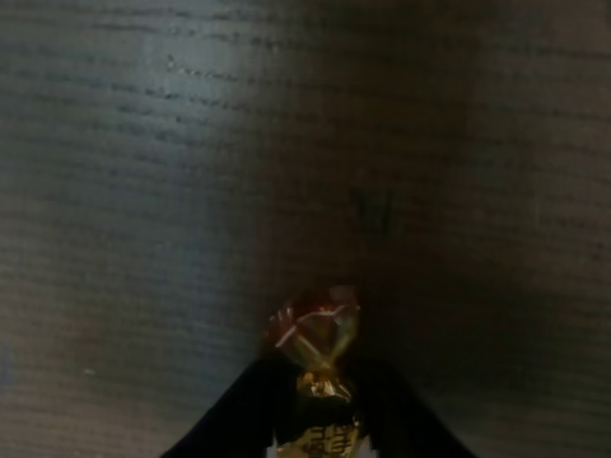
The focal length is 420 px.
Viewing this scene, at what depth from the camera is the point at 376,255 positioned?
87 millimetres

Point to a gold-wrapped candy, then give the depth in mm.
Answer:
[318,363], 81 mm

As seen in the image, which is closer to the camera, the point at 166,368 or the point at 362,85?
the point at 362,85

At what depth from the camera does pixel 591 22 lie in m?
0.070

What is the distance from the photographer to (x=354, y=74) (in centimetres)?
7.6

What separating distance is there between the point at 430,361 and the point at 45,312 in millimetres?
89

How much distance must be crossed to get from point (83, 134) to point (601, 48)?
0.098 metres

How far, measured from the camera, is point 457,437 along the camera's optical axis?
0.330 ft

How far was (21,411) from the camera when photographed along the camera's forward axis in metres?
0.108

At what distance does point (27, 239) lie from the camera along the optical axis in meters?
0.092

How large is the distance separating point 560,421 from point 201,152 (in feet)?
0.342

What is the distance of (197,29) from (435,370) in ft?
0.286

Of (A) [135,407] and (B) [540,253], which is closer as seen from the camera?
(B) [540,253]

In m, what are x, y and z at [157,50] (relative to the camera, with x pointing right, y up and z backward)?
(-0.027, 0.033, -0.077)

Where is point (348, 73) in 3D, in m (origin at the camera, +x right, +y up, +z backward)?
(0.008, 0.028, -0.076)

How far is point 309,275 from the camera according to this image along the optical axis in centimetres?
8.9

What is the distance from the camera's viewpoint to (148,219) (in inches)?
3.48

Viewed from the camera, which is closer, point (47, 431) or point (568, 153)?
point (568, 153)
